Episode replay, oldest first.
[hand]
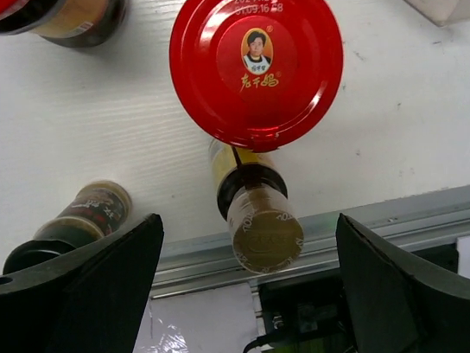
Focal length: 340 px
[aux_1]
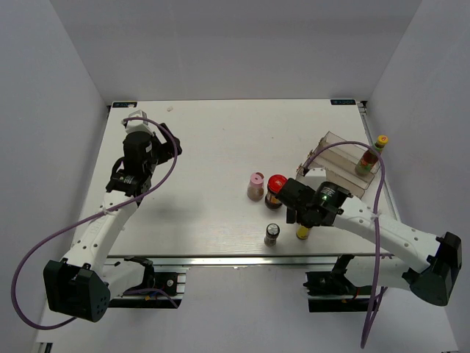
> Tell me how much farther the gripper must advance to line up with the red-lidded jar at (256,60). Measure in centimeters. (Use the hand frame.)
3.1
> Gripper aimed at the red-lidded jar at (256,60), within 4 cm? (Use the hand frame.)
no
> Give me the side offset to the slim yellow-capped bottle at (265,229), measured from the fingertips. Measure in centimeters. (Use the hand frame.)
right 0.7
